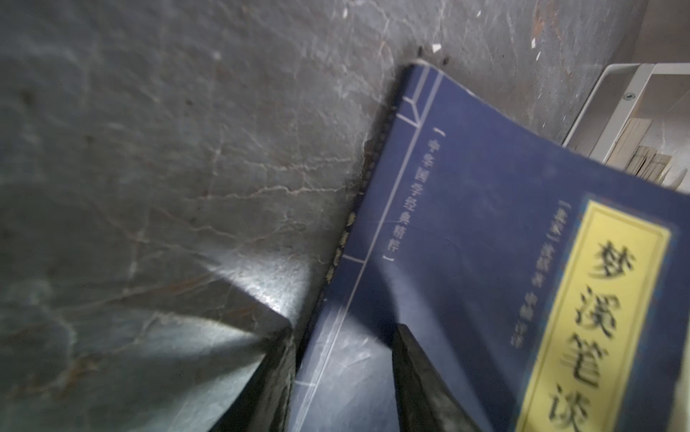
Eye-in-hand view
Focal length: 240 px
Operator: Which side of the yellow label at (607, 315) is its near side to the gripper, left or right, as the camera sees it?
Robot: Left
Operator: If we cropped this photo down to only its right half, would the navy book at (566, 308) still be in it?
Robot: Yes
